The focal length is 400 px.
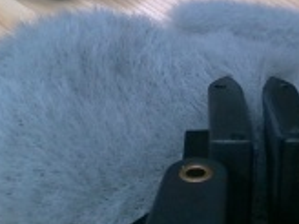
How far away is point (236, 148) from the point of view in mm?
77

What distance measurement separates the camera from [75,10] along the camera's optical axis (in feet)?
0.628

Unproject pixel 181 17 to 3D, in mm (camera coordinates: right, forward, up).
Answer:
(14, 172, 42)

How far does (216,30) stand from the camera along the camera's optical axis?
0.165 meters

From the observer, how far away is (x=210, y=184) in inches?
2.67

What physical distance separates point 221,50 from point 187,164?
0.091 m

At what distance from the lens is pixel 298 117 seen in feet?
0.271

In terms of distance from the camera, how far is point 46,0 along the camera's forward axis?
19.7 cm

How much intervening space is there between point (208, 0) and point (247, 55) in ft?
0.128

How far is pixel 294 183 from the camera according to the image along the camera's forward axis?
2.99 inches

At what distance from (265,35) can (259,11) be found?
13 millimetres

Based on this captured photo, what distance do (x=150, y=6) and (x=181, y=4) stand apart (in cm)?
1.5

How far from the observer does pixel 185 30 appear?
0.556 ft

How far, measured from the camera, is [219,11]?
0.169m

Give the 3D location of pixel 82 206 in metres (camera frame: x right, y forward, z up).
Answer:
(-0.018, 0.120, -0.027)

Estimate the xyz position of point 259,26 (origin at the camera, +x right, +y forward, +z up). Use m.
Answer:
(0.047, 0.161, 0.036)
